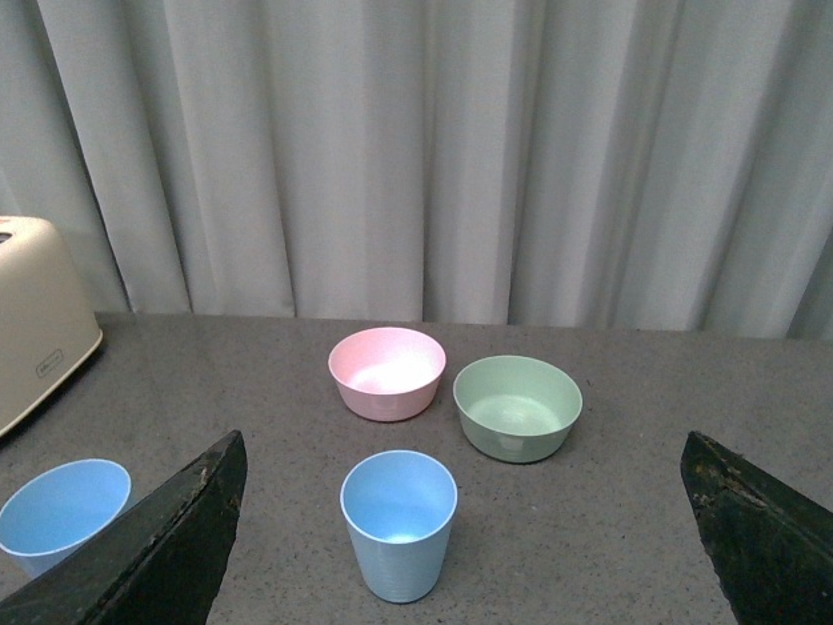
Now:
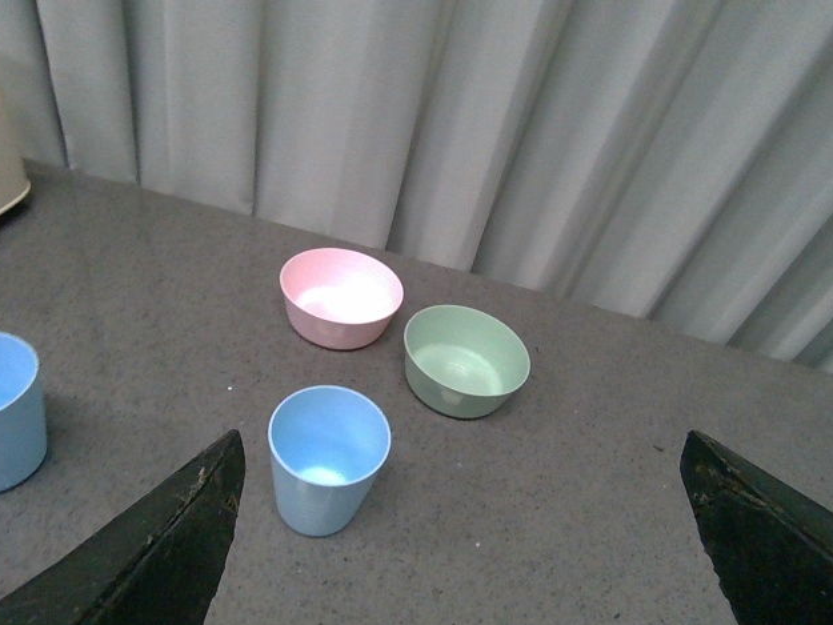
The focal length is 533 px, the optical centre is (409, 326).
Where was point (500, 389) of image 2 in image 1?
[558, 426]
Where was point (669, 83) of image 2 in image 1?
[648, 108]
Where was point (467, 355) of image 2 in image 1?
[519, 401]
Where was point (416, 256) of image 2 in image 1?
[452, 320]
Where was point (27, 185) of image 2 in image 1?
[100, 334]
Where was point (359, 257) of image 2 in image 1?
[397, 332]
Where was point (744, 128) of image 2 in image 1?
[732, 129]
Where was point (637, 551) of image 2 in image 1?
hidden
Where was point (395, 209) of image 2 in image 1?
[423, 282]
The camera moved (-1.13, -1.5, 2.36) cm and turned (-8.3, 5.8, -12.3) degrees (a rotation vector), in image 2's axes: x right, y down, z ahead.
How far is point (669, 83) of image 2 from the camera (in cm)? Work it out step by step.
Same point in image 1: (648, 108)
Lens distortion: small
Corrected for the turn = (648, 108) rotated by (8.3, -5.8, 12.3) degrees = (648, 78)
Parallax in x = 648 - 669 = -21 px
Pixels from centre = 648 - 409 = 239 px
Depth = (focal length · move right - pixels from centre · move ahead) / parallax = (533 · (-1.13) - 239 · 2.36) / (-21) = (-602.29 - 564.04) / (-21) = -1166.33 / (-21) = 55.5 cm
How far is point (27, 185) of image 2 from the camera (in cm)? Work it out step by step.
Same point in image 1: (100, 334)
Lens distortion: small
Corrected for the turn = (100, 334) rotated by (8.3, -5.8, 12.3) degrees = (32, 177)
Parallax in y = 177 - 185 = -8 px, too small to triangulate
Depth by eye ≈ 56.4 cm
